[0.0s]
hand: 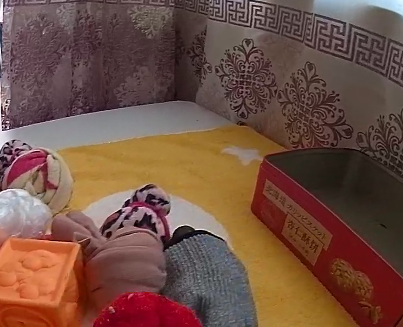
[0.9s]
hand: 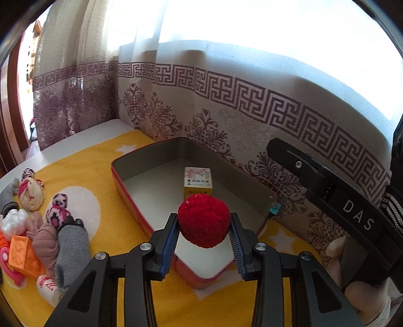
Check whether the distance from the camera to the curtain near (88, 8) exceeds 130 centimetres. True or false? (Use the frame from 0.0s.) false
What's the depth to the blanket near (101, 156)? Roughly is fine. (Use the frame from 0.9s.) 33 centimetres
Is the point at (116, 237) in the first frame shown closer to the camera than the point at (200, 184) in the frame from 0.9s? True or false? true
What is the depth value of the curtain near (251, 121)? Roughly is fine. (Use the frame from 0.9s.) 20 centimetres
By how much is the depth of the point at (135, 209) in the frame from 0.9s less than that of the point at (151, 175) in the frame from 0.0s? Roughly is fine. 21 centimetres
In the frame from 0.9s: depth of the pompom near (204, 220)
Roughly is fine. 10 centimetres
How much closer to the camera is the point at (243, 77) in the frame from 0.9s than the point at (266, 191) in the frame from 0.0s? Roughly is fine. 15 centimetres
